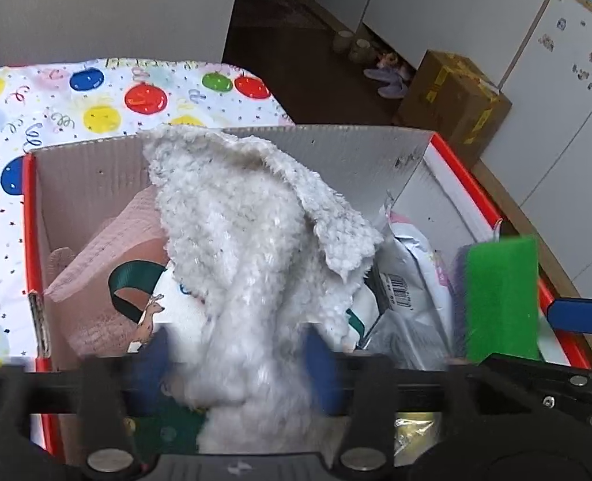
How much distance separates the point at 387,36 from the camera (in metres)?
2.100

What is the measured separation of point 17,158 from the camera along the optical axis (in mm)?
300

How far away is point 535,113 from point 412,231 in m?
1.654

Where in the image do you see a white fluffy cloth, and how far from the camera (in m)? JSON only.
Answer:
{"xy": [253, 250], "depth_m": 0.156}

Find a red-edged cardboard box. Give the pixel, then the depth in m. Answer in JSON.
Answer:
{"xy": [30, 221], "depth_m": 0.161}

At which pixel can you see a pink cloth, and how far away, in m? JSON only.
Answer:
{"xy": [109, 261], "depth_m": 0.169}

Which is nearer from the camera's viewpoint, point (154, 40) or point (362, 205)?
point (362, 205)

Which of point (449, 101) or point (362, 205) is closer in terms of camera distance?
point (362, 205)

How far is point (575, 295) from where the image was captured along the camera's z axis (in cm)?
147.6

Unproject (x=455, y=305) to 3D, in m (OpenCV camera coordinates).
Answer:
(0.081, 0.033, 0.207)

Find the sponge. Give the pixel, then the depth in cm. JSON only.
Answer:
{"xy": [501, 302], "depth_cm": 18.4}

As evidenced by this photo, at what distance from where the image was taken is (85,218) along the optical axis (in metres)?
0.230

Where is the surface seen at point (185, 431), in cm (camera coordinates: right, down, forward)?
(-3.8, 7.0, 14.3)

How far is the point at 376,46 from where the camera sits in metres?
2.252

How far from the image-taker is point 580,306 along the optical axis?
187 mm

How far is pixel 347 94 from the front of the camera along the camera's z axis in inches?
77.93

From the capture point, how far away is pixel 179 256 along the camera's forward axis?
0.164 meters

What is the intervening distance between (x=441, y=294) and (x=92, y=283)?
0.162 metres

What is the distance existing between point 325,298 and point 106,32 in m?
1.106

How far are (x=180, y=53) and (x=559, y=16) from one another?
141.5 centimetres

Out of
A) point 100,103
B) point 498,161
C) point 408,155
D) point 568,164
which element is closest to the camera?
point 408,155
